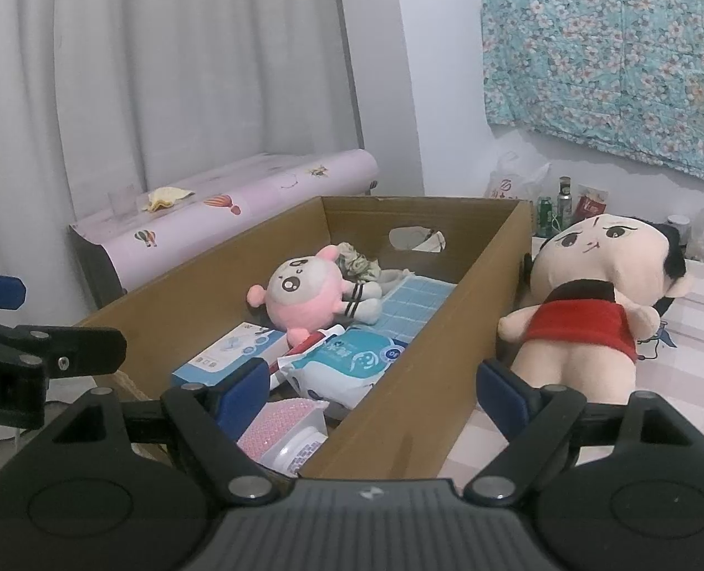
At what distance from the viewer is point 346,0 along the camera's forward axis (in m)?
1.317

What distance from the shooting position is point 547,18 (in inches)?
51.71

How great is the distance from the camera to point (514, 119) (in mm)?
1645

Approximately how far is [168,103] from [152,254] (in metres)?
0.676

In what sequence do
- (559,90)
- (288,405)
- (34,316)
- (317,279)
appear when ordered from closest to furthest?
(288,405) → (317,279) → (34,316) → (559,90)

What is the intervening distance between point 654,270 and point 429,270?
0.965ft

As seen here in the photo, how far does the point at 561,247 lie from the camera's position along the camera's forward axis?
0.335m

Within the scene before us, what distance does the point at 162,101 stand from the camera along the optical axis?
3.633 feet

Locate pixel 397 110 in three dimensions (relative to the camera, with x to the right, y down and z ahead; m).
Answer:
(0.165, -0.646, 1.412)

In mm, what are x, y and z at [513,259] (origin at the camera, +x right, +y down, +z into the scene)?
(153, -24, 370)

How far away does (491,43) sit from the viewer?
154.7 centimetres

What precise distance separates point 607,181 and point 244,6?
161.7 centimetres

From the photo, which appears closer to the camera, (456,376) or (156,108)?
(456,376)

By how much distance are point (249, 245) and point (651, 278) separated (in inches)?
16.63

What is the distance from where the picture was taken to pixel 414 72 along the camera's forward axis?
4.332ft

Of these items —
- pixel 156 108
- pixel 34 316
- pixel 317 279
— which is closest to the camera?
pixel 317 279

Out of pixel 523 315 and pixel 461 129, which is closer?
pixel 523 315

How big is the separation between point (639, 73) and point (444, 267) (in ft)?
4.792

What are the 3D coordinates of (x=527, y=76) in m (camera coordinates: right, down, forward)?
(0.762, -0.911, 1.508)

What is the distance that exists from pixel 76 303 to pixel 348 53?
1326 millimetres

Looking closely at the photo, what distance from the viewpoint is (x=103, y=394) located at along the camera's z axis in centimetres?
8.0

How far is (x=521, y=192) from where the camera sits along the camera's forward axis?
5.116 feet

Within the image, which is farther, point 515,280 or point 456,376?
point 515,280
